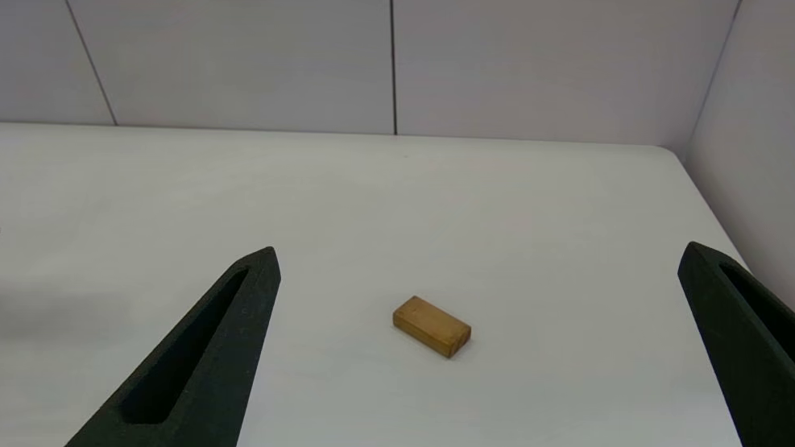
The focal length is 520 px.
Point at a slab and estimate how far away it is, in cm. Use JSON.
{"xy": [431, 326], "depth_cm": 42.3}
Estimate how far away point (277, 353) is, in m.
0.419
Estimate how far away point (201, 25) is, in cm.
62.6
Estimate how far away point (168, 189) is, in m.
0.613
